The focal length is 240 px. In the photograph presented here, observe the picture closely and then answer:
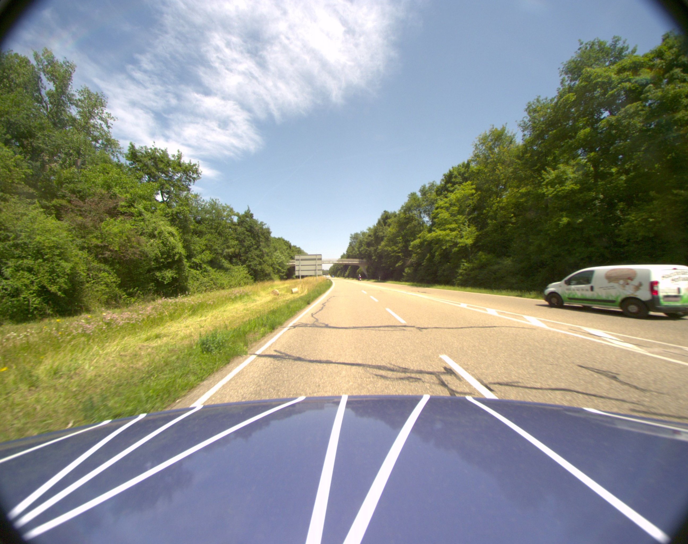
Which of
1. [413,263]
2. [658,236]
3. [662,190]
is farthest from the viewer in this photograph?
[413,263]

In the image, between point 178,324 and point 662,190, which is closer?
point 178,324

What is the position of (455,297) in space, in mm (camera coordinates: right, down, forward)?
(7260, 1468, 15936)

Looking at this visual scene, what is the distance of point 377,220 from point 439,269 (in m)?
32.3

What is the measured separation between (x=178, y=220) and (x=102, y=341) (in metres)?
21.0

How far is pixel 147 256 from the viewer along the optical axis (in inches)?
718

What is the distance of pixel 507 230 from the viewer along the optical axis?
86.0 ft

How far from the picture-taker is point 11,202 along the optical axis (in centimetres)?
1048

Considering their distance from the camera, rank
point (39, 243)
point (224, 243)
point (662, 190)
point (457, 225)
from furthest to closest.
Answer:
point (224, 243), point (457, 225), point (662, 190), point (39, 243)

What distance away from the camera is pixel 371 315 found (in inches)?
371

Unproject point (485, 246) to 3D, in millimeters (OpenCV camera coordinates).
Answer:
(16026, -3224, 27579)

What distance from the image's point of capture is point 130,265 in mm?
16025

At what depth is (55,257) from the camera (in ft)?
32.7

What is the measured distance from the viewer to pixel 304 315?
398 inches

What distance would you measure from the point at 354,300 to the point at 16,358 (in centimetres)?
1260

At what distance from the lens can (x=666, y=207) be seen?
11481 millimetres

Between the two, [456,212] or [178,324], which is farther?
[456,212]

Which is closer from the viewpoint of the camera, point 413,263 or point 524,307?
point 524,307

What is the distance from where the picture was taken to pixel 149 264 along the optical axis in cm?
1721

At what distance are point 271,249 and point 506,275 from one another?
150ft

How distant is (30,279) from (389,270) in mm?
51543

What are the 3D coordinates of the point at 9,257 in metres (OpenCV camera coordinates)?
(-12.95, -0.66, 9.31)

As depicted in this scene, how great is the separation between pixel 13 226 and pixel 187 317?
332 inches
